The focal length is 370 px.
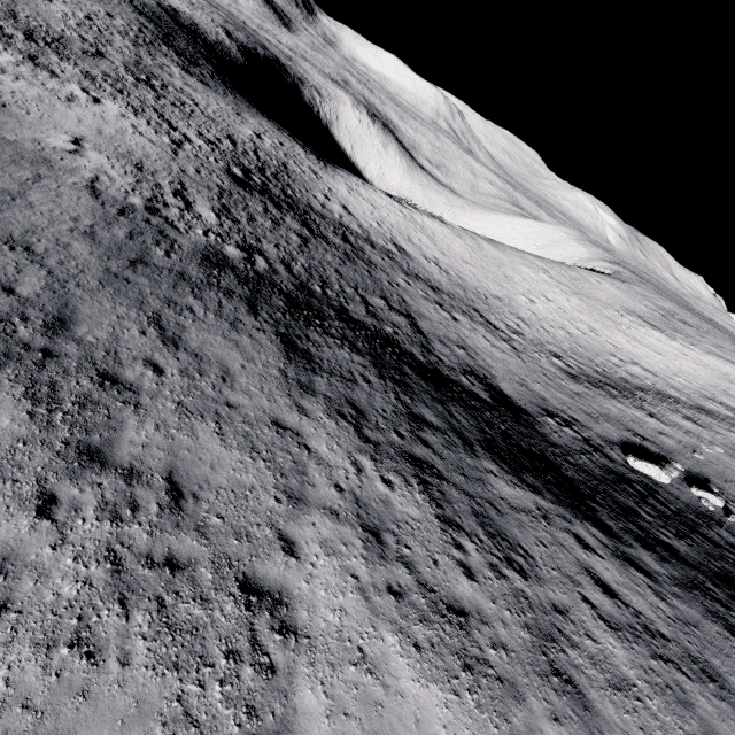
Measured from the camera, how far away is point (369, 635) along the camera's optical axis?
6.53 m

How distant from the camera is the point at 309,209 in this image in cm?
2839

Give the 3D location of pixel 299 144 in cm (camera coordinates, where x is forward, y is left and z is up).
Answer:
(4281, 796, 2602)

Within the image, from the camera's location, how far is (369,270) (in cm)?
2528

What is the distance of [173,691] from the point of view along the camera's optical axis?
16.5 feet

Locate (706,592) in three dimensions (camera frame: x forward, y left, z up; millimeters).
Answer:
(10656, -9840, -6510)

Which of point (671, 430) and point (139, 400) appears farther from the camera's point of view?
point (671, 430)

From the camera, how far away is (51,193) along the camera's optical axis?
1341 centimetres

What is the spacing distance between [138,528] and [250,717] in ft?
11.2

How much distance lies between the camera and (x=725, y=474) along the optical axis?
19000 millimetres

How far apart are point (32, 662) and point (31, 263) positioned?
1008 cm

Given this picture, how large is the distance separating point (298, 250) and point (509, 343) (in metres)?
15.8

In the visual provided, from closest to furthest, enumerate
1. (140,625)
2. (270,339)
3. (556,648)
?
(140,625) < (556,648) < (270,339)

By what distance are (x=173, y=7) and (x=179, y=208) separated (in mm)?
66877

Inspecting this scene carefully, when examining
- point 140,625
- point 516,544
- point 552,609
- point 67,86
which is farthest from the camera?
point 67,86

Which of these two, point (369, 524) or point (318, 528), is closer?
point (318, 528)

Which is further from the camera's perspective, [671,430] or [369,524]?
[671,430]

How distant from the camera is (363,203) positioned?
1458 inches

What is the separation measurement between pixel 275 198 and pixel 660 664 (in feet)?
95.2

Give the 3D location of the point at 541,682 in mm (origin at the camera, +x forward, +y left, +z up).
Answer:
(6938, -3284, -5951)

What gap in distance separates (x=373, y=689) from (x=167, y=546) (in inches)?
165

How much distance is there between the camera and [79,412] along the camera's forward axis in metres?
7.64

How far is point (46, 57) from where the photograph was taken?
23.0 meters
